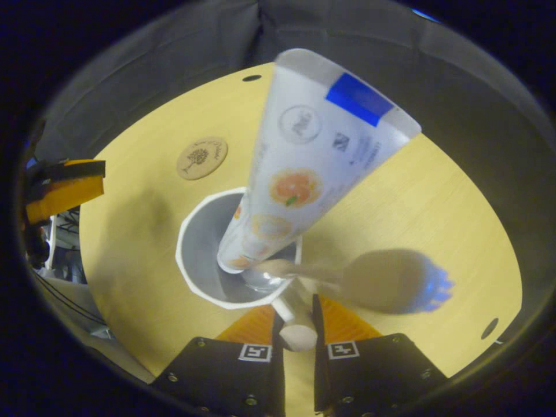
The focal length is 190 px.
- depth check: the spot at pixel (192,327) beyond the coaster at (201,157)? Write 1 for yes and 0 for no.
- 0
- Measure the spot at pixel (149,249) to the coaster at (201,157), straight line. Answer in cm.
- 20.8 centimeters
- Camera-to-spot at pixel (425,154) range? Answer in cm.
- 24.9 centimeters
